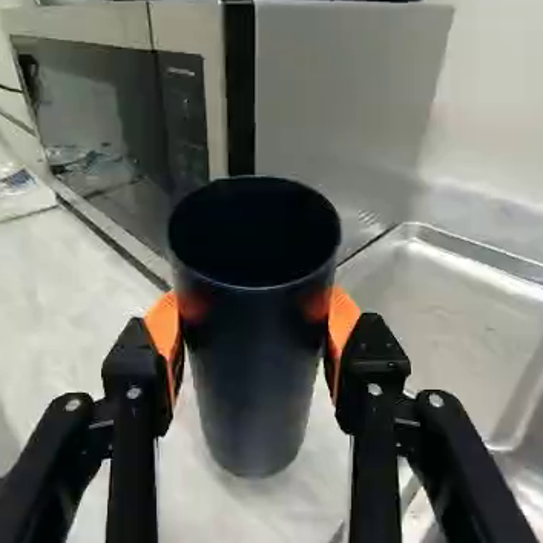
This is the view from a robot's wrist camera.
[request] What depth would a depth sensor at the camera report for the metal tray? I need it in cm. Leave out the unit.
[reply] 44.5
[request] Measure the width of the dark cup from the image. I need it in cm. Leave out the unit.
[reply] 6.0
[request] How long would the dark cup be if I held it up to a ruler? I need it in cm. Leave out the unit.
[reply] 17.3
